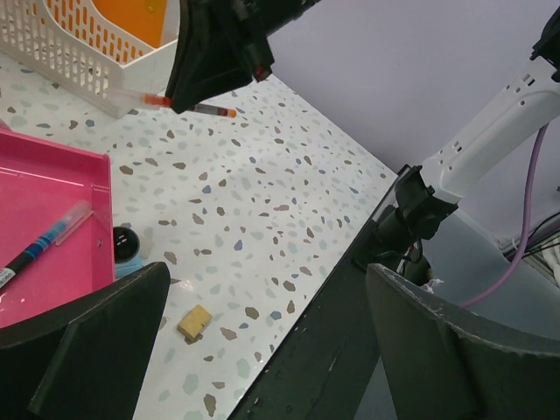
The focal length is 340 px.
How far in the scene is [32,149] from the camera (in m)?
0.270

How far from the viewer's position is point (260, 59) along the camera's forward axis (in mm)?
286

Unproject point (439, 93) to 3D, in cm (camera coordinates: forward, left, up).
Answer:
(71.7, -32.7, 25.4)

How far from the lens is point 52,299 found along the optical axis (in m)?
0.236

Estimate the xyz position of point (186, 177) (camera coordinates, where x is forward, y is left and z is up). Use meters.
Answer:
(0.508, 0.147, 0.053)

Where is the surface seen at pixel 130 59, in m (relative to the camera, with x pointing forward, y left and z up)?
(0.540, 0.247, 0.246)

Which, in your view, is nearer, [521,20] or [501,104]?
[501,104]

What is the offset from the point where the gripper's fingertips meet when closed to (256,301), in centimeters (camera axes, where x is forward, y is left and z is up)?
(28.3, 2.8, -8.7)

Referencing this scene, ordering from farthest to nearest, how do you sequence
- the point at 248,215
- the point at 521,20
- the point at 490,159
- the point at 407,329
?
the point at 521,20 > the point at 248,215 > the point at 490,159 > the point at 407,329

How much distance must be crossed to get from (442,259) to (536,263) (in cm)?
32.5

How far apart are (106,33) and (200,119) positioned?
18.8cm

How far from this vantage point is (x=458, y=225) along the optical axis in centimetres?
75.9

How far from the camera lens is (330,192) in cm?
63.9

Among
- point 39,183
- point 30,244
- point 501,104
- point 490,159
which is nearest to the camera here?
point 30,244

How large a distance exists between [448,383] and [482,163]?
44.0cm

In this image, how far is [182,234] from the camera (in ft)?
1.453

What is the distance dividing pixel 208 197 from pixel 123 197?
0.115 meters

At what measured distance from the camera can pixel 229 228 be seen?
1.584 feet

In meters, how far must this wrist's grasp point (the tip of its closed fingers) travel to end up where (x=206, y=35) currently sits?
0.198

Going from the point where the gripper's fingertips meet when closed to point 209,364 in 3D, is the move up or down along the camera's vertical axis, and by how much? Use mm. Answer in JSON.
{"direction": "down", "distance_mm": 136}

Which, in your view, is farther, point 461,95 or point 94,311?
point 461,95

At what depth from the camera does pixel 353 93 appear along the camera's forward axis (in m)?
0.808

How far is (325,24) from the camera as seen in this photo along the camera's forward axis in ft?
2.517

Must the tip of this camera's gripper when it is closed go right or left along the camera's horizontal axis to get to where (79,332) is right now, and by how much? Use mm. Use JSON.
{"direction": "left", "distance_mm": 41}

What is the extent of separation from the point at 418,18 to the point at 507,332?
76.0cm

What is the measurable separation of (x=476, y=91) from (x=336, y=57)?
0.311 metres

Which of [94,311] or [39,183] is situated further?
[39,183]
